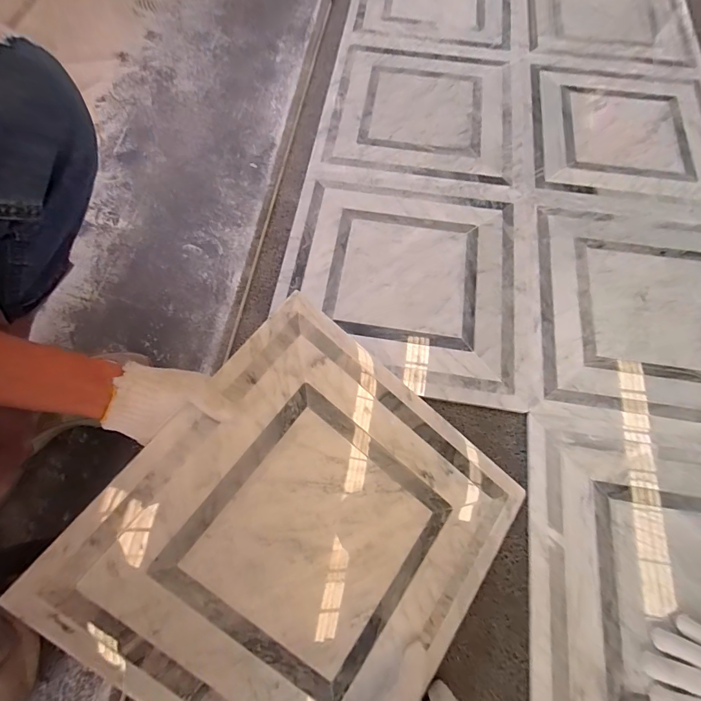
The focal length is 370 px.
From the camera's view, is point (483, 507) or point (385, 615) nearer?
point (385, 615)

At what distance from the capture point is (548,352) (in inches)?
22.34

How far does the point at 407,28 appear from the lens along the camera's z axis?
2.927ft

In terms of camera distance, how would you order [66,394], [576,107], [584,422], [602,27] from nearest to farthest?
[66,394] → [584,422] → [576,107] → [602,27]

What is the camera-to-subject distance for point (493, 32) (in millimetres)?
873

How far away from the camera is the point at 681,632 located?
1.409 ft

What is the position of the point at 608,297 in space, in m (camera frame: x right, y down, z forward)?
(0.417, -0.085, 0.604)

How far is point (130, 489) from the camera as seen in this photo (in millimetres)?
368

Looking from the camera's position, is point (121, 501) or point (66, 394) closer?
point (66, 394)

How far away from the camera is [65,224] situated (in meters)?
0.323

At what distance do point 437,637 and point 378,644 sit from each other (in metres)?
0.071

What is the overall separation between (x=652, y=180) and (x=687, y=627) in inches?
28.00

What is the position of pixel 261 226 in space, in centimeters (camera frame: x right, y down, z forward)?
(-15.9, -22.2, 66.9)

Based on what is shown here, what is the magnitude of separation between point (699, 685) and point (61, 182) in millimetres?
781

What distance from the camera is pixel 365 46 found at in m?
0.854

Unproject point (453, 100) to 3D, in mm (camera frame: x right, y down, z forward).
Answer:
(215, -520, 780)

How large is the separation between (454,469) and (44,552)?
1.412 feet

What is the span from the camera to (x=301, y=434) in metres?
0.426

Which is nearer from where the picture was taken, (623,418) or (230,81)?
(623,418)

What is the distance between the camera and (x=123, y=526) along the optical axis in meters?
0.359

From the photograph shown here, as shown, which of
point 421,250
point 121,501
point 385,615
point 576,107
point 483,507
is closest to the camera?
point 121,501

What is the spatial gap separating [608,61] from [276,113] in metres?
0.750

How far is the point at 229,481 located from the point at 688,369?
664mm
